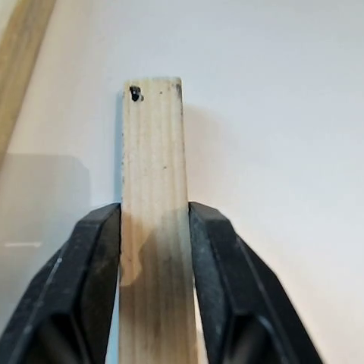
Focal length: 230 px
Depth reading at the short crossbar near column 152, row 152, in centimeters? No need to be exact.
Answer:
10
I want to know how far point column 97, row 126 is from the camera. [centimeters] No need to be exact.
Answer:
12
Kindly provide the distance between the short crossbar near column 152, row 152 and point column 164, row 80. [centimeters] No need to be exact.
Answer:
4
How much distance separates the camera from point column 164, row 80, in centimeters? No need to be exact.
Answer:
11
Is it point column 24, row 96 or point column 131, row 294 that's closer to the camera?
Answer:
point column 131, row 294
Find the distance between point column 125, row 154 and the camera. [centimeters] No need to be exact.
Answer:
10
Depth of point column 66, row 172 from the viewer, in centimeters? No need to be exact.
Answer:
11
